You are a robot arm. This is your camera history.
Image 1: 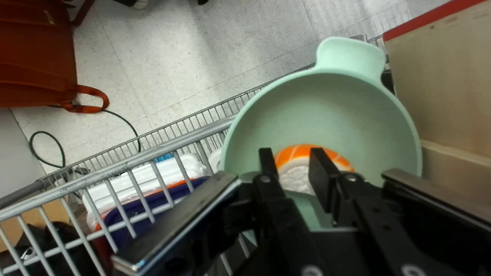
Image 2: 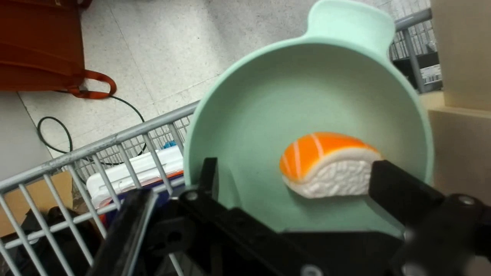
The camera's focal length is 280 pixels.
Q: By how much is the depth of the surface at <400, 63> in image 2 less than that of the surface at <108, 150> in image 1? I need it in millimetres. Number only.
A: 138
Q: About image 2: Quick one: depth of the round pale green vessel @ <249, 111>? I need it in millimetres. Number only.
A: 161
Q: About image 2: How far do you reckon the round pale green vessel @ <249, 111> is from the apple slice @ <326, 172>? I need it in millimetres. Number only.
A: 54
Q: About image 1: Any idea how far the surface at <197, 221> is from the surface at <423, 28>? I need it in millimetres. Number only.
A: 167
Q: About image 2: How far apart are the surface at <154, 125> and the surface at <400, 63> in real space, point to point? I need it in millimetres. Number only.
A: 675
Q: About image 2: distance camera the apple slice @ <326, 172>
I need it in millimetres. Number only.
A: 150
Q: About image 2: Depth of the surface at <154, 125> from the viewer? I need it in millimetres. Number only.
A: 189
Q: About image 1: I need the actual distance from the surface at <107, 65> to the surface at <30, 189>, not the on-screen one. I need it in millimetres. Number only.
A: 421
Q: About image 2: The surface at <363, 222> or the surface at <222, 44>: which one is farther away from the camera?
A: surface at <222, 44>
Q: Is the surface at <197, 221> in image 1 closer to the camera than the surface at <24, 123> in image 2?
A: Yes
